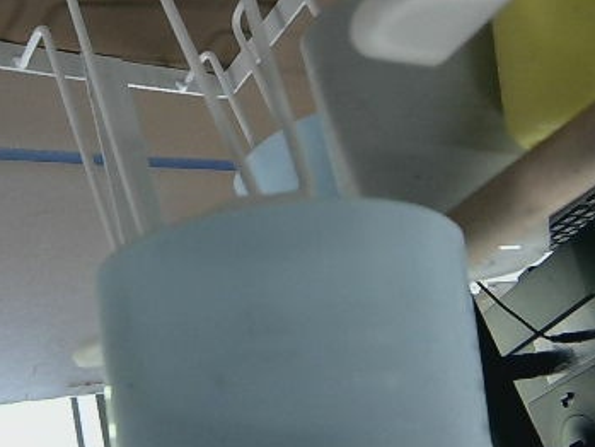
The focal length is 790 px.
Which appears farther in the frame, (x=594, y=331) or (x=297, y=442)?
(x=594, y=331)

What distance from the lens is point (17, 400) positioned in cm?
72.4

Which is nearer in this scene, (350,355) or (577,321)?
(350,355)

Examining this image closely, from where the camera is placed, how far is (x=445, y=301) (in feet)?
0.419

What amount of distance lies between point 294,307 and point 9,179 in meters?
0.333

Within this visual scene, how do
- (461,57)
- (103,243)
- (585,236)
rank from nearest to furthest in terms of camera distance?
(461,57) < (103,243) < (585,236)

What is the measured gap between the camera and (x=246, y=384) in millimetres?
114

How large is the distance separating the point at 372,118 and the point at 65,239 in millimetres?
310

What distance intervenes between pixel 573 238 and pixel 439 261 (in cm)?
58.4

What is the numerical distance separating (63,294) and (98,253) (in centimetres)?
6.1

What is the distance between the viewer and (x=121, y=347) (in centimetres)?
12.6

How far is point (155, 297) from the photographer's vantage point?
121mm

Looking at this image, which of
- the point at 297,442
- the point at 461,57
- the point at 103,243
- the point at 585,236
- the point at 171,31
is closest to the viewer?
the point at 297,442

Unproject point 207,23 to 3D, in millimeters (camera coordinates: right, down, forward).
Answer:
(-40, -89, 344)

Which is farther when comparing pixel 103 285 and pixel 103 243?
pixel 103 243

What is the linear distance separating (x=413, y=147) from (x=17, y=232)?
1.031ft

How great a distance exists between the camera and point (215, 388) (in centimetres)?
11.5

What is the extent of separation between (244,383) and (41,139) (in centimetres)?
30.3

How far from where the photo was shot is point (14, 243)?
0.469m

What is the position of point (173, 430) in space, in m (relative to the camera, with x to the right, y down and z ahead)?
(-0.019, 0.031, 0.119)

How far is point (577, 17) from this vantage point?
18.3 cm

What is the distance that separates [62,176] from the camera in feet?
1.381

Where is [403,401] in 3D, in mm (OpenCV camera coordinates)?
(15, 26, 118)
